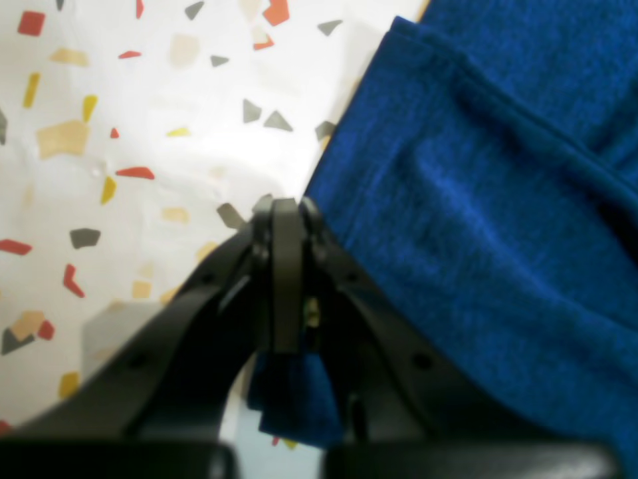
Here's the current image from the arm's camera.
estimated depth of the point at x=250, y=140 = 0.121 metres
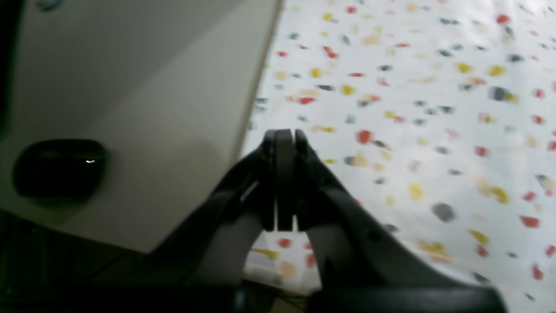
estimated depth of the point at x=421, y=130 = 0.204 metres
